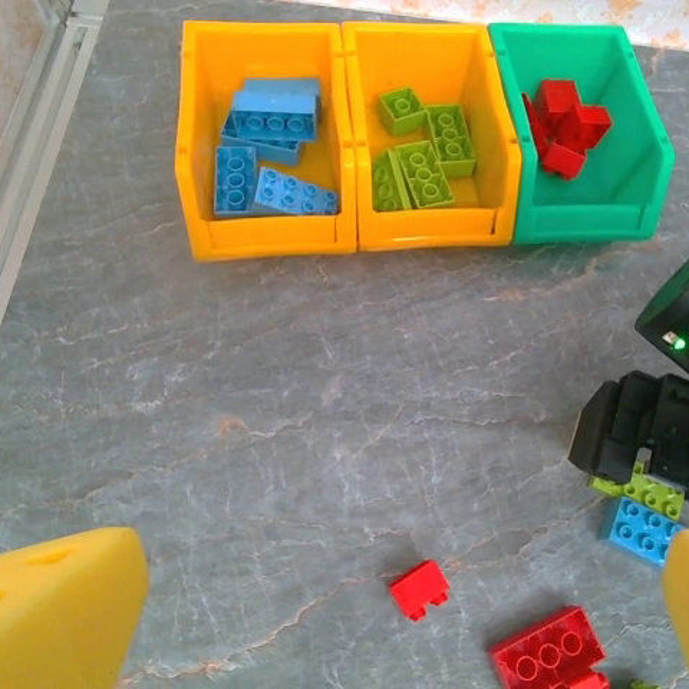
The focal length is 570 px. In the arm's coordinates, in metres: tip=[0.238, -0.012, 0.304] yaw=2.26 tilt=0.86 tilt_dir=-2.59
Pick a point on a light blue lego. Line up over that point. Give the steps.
Light blue lego: pixel (630, 527)
Going straight down, the gripper lands at: (341, 578)
Gap right in the picture ≈ 0.190 m
Gap up in the picture ≈ 0.030 m
Picture right, in the arm's axes = (cos(yaw), sin(yaw)) = (cos(2.26), sin(2.26)) = (-0.636, 0.772)
Picture up, in the arm's axes = (-sin(yaw), cos(yaw)) = (-0.772, -0.636)
Move = gap right · picture right + gap up · picture up = 0.190 · (-0.636, 0.772) + 0.030 · (-0.772, -0.636) = (-0.144, 0.128) m
New position = tip + move = (0.238, -0.012) + (-0.144, 0.128) = (0.094, 0.116) m
Distance to move = √((-0.144)² + 0.128²) = 0.193 m
Lined up to begin with (within 0.02 m)? 0.193 ≥ 0.02, so no
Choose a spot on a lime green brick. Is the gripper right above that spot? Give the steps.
Lime green brick: pixel (450, 132)
Going straight down, the gripper lands at: (341, 578)
Gap right in the picture ≈ 0.082 m
Gap up in the picture ≈ 0.354 m
Picture right, in the arm's axes = (cos(yaw), sin(yaw)) = (cos(2.26), sin(2.26)) = (-0.636, 0.772)
Picture up, in the arm's axes = (-sin(yaw), cos(yaw)) = (-0.772, -0.636)
Move = gap right · picture right + gap up · picture up = 0.082 · (-0.636, 0.772) + 0.354 · (-0.772, -0.636) = (-0.325, -0.162) m
New position = tip + move = (0.238, -0.012) + (-0.325, -0.162) = (-0.087, -0.174) m
Distance to move = √((-0.325)² + (-0.162)²) = 0.363 m
Lined up (within 0.02 m)? 0.363 ≥ 0.02, so no
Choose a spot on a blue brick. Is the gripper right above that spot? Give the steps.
Blue brick: pixel (264, 115)
Going straight down, the gripper lands at: (341, 578)
Gap right in the picture ≈ -0.072 m
Gap up in the picture ≈ 0.338 m
Picture right, in the arm's axes = (cos(yaw), sin(yaw)) = (cos(2.26), sin(2.26)) = (-0.636, 0.772)
Picture up, in the arm's axes = (-sin(yaw), cos(yaw)) = (-0.772, -0.636)
Move = gap right · picture right + gap up · picture up = -0.072 · (-0.636, 0.772) + 0.338 · (-0.772, -0.636) = (-0.215, -0.271) m
New position = tip + move = (0.238, -0.012) + (-0.215, -0.271) = (0.023, -0.283) m
Distance to move = √((-0.215)² + (-0.271)²) = 0.346 m
Lined up (within 0.02 m)? 0.346 ≥ 0.02, so no
